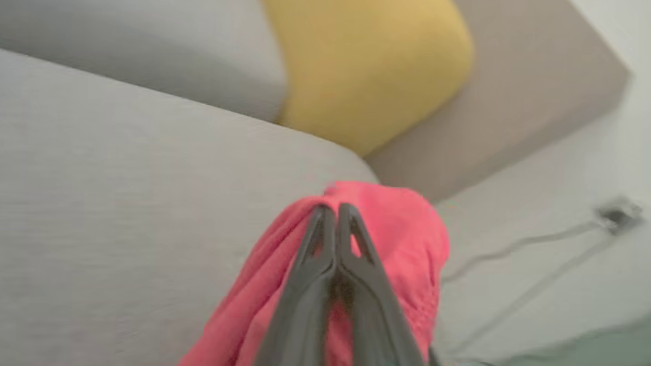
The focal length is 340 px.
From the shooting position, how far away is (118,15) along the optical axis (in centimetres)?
43.2

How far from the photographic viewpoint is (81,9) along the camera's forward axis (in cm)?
40.6

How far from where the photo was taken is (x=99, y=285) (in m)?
0.22

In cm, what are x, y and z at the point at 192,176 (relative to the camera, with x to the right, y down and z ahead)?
(-12.6, -0.6, 32.3)

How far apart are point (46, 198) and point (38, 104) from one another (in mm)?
86

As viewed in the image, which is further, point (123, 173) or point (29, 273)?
point (123, 173)

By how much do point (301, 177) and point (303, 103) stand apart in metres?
0.23

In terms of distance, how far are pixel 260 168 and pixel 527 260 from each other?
81.1 centimetres

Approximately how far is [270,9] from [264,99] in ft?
0.66

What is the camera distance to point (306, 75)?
63.0cm

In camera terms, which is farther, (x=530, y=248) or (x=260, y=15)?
(x=530, y=248)

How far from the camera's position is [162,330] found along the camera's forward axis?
0.23m

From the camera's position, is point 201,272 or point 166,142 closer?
point 201,272

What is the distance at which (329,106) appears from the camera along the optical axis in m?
0.63

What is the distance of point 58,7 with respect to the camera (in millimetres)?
394

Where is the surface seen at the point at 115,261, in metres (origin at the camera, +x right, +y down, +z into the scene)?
(-0.147, 0.055, 0.236)

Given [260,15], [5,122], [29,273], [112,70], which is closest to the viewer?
[29,273]

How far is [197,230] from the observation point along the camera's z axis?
29.4 cm

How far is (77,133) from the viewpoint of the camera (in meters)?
0.27

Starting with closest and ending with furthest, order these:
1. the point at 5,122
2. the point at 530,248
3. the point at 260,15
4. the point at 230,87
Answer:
1. the point at 5,122
2. the point at 230,87
3. the point at 260,15
4. the point at 530,248

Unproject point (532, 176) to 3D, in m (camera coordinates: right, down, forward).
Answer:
(0.546, -0.017, 0.865)

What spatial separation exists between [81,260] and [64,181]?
61 mm

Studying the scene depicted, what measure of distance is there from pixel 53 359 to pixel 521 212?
3.193ft
